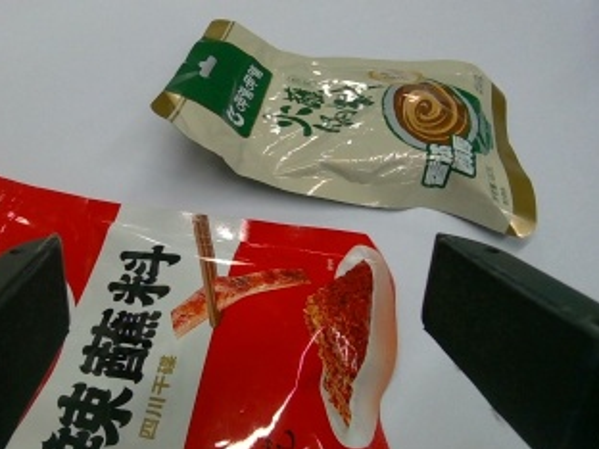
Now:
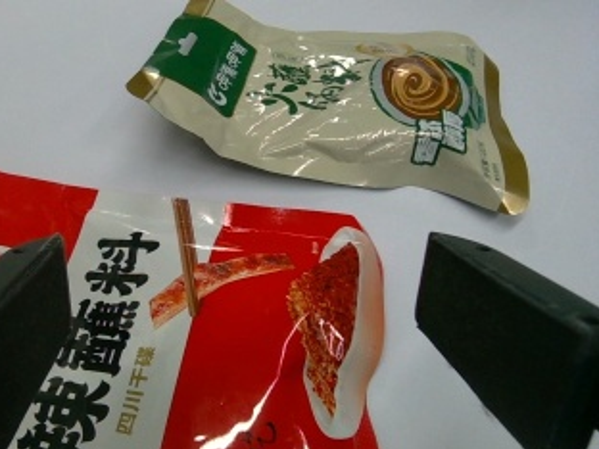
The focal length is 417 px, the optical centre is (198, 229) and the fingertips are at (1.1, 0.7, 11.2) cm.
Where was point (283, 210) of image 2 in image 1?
[299, 227]
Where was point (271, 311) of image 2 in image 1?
[289, 324]
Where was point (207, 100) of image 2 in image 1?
[226, 121]
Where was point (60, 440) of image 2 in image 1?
[84, 443]
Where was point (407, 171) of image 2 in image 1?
[419, 193]
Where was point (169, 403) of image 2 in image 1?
[191, 410]
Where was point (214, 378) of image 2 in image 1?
[234, 387]
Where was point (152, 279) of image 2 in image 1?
[174, 290]
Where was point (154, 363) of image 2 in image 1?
[176, 371]
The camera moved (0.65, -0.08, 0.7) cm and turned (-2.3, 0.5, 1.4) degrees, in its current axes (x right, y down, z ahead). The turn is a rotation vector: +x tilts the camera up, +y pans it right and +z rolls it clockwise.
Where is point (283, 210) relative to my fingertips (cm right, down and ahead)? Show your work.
In image 1: (299, 227)
Lens distortion: small
Without the rotation = (299, 227) rotated by (2.3, -0.5, -1.4) degrees = (295, 208)
Shift in x = 295 - 283 = 12 px
Pixels from centre = 295 - 198 = 97 px
Depth = (focal length * move right - pixels from centre * move ahead) / shift = (417 * 0.65 - 97 * 0.7) / 12 = (271.05 - 67.9) / 12 = 203.15 / 12 = 16.9 cm
Right of the camera = (x - centre x) * depth / focal length = (283 - 198) * 16.9 / 417 = 3.4 cm
Down from the camera = (y - centre y) * depth / focal length = (210 - 229) * 16.9 / 417 = -0.8 cm
Offset = (right, down, depth) - fingertips = (3.4, -0.8, 16.9) - (1.1, 0.7, 11.2) = (2.3, -1.5, 5.7) cm
Between the fingers? no
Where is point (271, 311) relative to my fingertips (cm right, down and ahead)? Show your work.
In image 1: (289, 324)
Lens distortion: small
Without the rotation = (289, 324) rotated by (2.3, -0.5, -1.4) degrees = (287, 304)
Shift in x = 287 - 271 = 16 px
Pixels from centre = 287 - 198 = 89 px
Depth = (focal length * move right - pixels from centre * move ahead) / shift = (417 * 0.65 - 89 * 0.7) / 16 = (271.05 - 62.3) / 16 = 208.75 / 16 = 13.0 cm
Right of the camera = (x - centre x) * depth / focal length = (271 - 198) * 13.0 / 417 = 2.3 cm
Down from the camera = (y - centre y) * depth / focal length = (311 - 229) * 13.0 / 417 = 2.6 cm
Offset = (right, down, depth) - fingertips = (2.3, 2.6, 13.0) - (1.1, 0.7, 11.2) = (1.2, 1.9, 1.8) cm
Between the fingers? no
